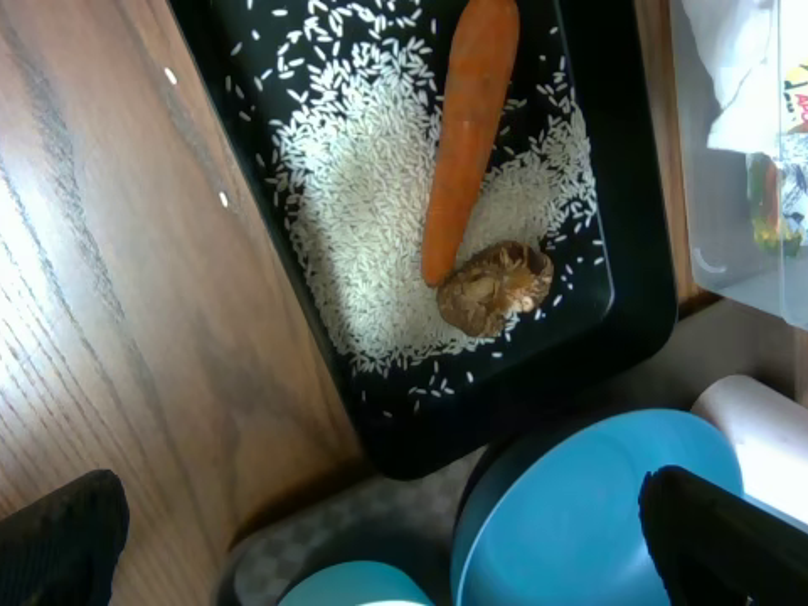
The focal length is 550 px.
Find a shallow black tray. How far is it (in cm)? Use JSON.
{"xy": [605, 330], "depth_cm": 32.8}
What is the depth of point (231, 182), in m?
0.25
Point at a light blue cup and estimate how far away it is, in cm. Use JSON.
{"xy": [547, 539], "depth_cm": 37.3}
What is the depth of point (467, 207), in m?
0.26
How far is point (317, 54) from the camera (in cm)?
23.9
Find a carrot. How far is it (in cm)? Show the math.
Position in the image: (489, 26)
Opposite edges: (441, 138), (491, 146)
Size in pixels = √((491 − 441)² + (146 − 138)²) = 51 px
Real size ≈ 2.3 cm
Depth = focal length × real size / size in pixels = 550 × 2.3 / 51 = 24.8 cm
